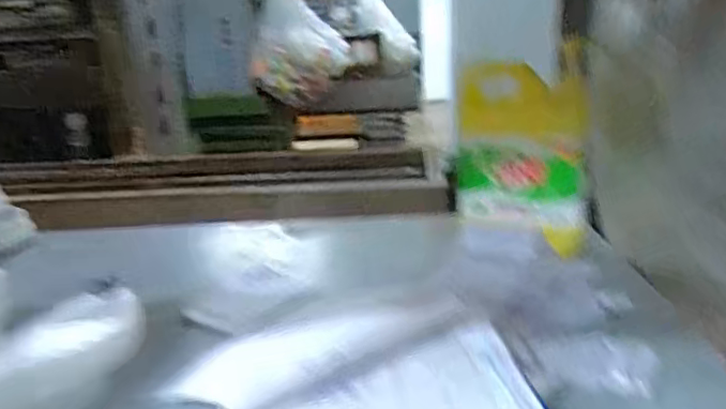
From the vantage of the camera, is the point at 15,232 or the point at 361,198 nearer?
the point at 15,232

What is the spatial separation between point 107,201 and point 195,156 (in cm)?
48.7

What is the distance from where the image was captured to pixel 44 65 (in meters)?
2.343

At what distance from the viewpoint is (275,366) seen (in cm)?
48.2

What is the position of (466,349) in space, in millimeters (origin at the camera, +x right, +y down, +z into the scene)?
(81, 114, 487)

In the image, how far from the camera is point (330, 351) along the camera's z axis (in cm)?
48.8

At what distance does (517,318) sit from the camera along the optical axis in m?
0.562

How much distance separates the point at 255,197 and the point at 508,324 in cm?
118.6

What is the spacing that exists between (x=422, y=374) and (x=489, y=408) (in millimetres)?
67

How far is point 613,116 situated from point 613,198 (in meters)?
0.091

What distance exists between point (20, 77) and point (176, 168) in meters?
0.766

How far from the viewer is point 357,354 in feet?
1.612

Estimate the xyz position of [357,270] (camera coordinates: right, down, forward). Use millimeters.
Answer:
(-7, 83, 783)

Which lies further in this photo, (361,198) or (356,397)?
(361,198)

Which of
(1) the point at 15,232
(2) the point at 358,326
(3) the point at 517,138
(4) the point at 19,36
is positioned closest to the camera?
(2) the point at 358,326

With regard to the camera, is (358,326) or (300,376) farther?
(358,326)

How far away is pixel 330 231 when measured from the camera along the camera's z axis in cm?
88.6

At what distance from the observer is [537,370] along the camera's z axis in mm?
483

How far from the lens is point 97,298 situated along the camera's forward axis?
56.3cm

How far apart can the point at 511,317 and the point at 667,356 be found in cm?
13.0

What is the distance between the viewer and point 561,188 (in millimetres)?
697

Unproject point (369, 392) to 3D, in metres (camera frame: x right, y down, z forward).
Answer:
(0.005, 0.139, 0.457)

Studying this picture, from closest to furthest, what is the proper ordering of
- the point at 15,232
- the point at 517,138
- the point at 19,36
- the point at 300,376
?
the point at 300,376 → the point at 517,138 → the point at 15,232 → the point at 19,36
